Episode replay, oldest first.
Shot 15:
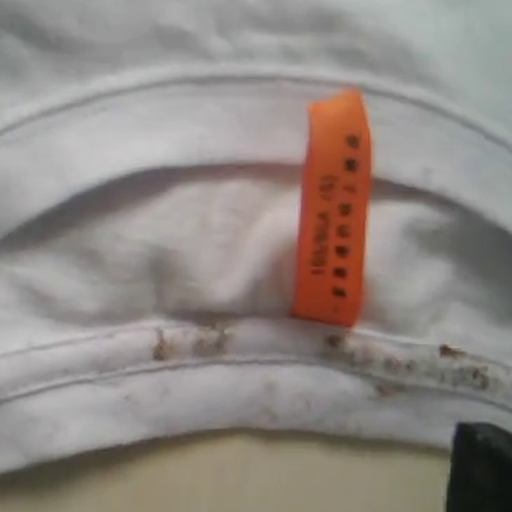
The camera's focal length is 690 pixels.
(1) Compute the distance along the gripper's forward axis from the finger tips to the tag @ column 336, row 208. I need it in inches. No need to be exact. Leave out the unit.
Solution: 1
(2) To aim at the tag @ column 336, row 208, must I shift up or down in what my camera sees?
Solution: up
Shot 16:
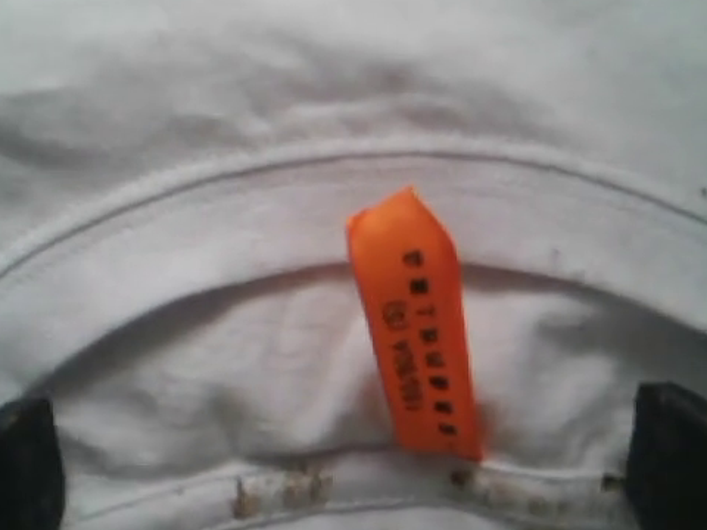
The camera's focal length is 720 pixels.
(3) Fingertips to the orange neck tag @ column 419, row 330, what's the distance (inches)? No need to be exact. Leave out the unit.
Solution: 1
